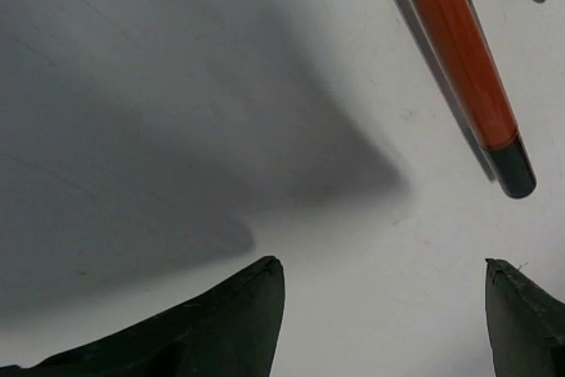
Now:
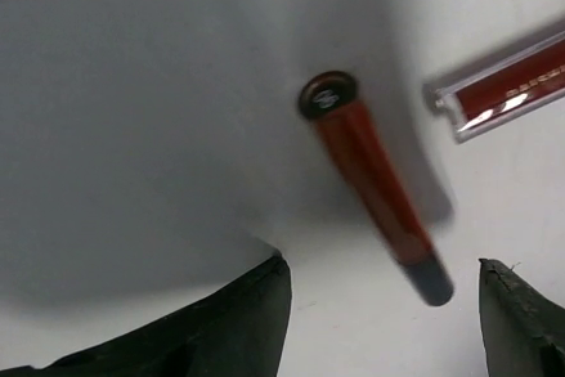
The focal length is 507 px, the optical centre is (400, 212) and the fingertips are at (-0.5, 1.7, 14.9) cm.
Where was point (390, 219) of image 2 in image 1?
[478, 99]
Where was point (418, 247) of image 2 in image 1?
[503, 131]
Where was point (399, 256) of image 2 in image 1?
[485, 141]
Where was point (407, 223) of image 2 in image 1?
[493, 103]
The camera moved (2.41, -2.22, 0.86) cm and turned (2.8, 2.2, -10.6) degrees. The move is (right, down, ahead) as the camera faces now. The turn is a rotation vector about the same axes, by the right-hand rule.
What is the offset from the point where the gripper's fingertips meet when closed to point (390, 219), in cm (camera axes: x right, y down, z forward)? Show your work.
In image 1: (478, 99)
Lens distortion: small
With the camera's turn undone = (478, 99) rotated by (-2.8, -2.2, 10.6) degrees = (475, 139)
Parallax in x = 475 − 390 = 85 px
Pixels from centre = 475 − 400 = 75 px
Depth = (focal length × move right − pixels from centre × move ahead) ÷ parallax = (507 × 2.41 − 75 × 0.86) ÷ 85 = (1221.87 − 64.5) ÷ 85 = 1157.37 ÷ 85 = 13.6 cm
Right of the camera = (x − centre x) × depth ÷ focal length = (390 − 400) × 13.6 ÷ 507 = -0.3 cm
Down from the camera = (y − centre y) × depth ÷ focal length = (219 − 212) × 13.6 ÷ 507 = 0.2 cm
From the fingertips = (right, down, depth) − fingertips = (-0.3, 0.2, 13.6) − (-0.5, 1.7, 14.9) = (0.2, -1.5, -1.3) cm
Between the fingers? no
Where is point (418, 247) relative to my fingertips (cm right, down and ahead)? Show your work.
In image 1: (503, 131)
Lens distortion: small
With the camera's turn undone = (503, 131) rotated by (-2.8, -2.2, 10.6) degrees = (493, 175)
Parallax in x = 493 − 418 = 75 px
Pixels from centre = 493 − 400 = 93 px
Depth = (focal length × move right − pixels from centre × move ahead) ÷ parallax = (507 × 2.41 − 93 × 0.86) ÷ 75 = (1221.87 − 79.98) ÷ 75 = 1141.89 ÷ 75 = 15.2 cm
Right of the camera = (x − centre x) × depth ÷ focal length = (418 − 400) × 15.2 ÷ 507 = 0.5 cm
Down from the camera = (y − centre y) × depth ÷ focal length = (247 − 212) × 15.2 ÷ 507 = 1.0 cm
From the fingertips = (right, down, depth) − fingertips = (0.5, 1.0, 15.2) − (-0.5, 1.7, 14.9) = (1.0, -0.7, 0.3) cm
Between the fingers? maybe
